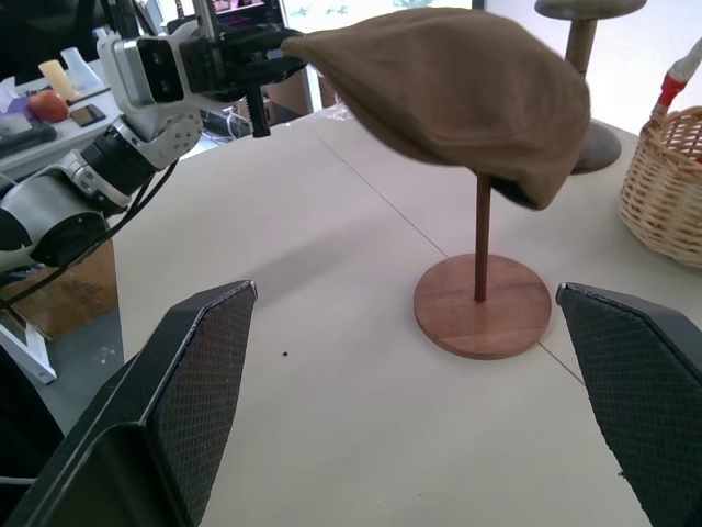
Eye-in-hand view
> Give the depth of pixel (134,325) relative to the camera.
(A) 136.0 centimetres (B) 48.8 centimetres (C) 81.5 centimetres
B
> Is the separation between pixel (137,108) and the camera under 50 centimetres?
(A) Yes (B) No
A
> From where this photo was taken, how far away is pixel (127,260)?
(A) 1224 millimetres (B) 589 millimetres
B
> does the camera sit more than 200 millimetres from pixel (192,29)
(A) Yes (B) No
A
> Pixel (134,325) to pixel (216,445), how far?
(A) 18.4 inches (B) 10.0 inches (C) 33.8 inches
A
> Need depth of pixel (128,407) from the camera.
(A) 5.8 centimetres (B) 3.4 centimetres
A
